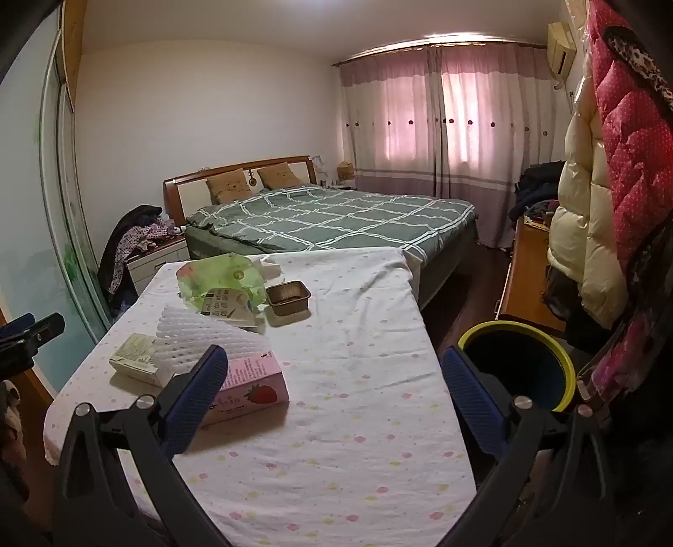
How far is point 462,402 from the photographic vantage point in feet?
0.268

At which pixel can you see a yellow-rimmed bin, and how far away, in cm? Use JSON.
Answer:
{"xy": [519, 361], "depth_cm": 39.5}

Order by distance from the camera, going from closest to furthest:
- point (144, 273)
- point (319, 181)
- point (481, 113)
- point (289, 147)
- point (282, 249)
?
point (282, 249) → point (144, 273) → point (481, 113) → point (289, 147) → point (319, 181)

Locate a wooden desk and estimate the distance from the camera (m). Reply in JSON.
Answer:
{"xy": [525, 274], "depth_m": 0.845}

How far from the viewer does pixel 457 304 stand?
5.766 ft

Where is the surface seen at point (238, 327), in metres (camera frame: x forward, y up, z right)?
(0.304, -0.065, -0.120)

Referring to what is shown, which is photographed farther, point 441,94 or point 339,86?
point 339,86

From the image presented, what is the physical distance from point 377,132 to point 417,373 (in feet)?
11.509

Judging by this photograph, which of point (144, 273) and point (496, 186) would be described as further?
point (496, 186)

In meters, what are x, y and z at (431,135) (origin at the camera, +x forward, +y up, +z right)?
(2.626, 1.691, 1.179)

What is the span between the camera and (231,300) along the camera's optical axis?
1.097ft

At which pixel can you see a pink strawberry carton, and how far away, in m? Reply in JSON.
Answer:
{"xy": [248, 389], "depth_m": 0.234}

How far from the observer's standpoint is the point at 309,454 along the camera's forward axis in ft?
0.670

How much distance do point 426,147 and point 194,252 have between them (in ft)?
9.239

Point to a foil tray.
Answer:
(290, 295)

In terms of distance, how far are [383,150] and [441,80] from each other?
4.215ft

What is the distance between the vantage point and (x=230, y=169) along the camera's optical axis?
2432mm

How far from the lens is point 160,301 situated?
18.96 inches

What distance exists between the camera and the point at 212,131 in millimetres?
2199

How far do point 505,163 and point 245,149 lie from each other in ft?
9.569

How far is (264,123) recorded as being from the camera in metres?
2.614
